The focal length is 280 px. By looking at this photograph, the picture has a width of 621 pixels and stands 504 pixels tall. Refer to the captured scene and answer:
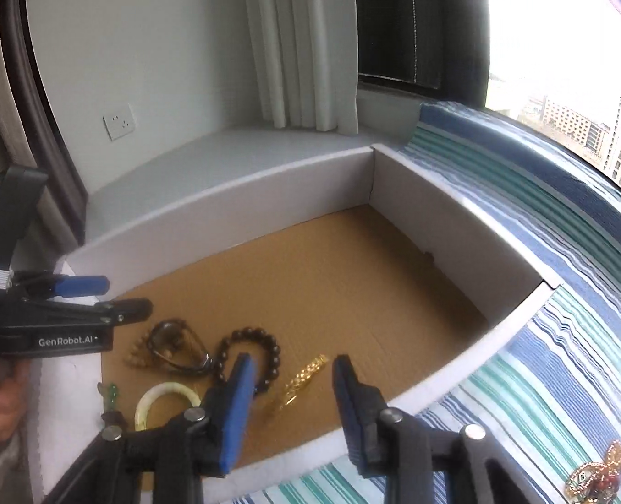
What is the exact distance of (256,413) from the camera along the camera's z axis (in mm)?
213

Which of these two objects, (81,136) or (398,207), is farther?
(81,136)

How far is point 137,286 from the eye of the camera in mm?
328

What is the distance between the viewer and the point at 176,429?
6.3 cm

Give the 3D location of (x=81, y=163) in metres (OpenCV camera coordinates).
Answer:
(-0.660, -0.289, 0.596)

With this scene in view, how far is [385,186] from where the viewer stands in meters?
0.387

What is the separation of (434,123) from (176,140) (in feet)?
2.370

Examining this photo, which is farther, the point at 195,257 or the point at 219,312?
the point at 195,257

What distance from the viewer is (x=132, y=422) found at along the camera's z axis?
19.6 cm

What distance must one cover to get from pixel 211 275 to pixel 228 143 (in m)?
0.510

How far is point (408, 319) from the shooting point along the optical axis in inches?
10.97

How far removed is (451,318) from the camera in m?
0.276

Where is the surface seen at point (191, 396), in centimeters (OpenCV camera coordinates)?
(-10.8, 13.0, 21.5)

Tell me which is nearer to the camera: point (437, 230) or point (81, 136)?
point (437, 230)

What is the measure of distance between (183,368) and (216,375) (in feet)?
0.112

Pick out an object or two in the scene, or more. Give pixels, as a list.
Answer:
- gold bangle (302, 380)
- striped cloth (549, 382)

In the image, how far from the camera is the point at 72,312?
0.111 metres

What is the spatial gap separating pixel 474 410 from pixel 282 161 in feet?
1.830
